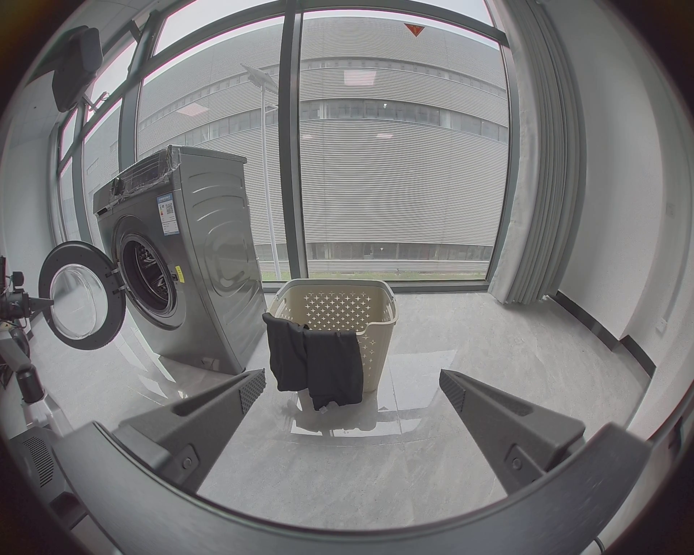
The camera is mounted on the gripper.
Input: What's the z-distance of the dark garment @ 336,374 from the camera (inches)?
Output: The dark garment @ 336,374 sits about 20 in away.
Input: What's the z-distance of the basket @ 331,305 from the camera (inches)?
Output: The basket @ 331,305 sits about 29 in away.
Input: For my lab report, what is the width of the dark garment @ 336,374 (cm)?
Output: 15 cm or so.
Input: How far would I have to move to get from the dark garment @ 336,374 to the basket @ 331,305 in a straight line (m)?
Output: Around 0.29 m.
